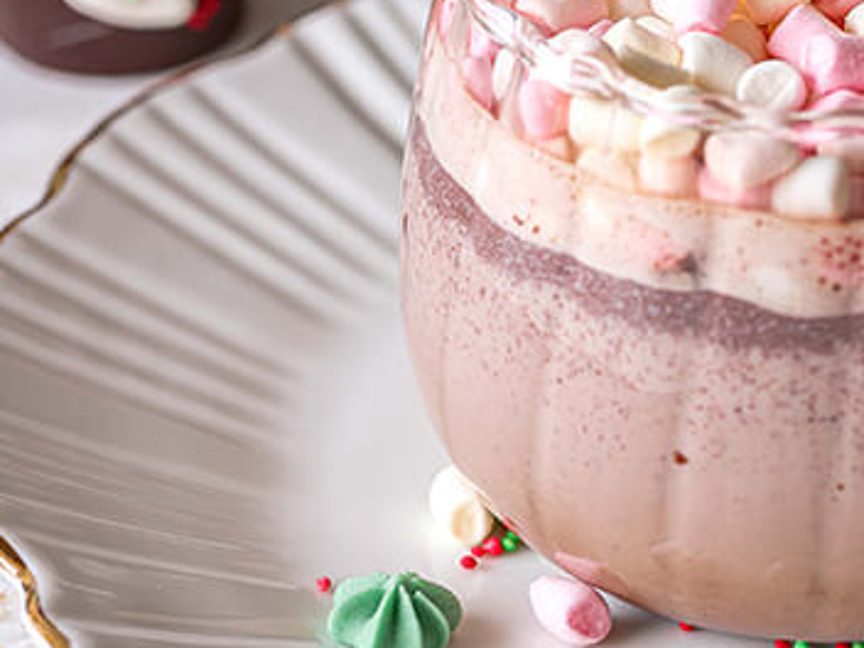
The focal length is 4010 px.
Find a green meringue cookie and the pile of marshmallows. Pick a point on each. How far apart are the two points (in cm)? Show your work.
Green meringue cookie: pixel (393, 617), depth: about 45.7 cm
Pile of marshmallows: pixel (808, 1), depth: about 46.1 cm
Gap in the image plane: about 8.5 cm
Depth gap = 46.1 - 45.7 = 0.4 cm
Total distance = sqrt(gap in the image plane^2 + depth gap^2) = sqrt(8.5^2 + 0.4^2) = 8.5 cm
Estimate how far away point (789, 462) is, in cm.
44.1
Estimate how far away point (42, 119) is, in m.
0.592
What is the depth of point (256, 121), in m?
0.558
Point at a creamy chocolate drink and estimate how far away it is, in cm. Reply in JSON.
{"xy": [823, 222], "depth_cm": 43.2}
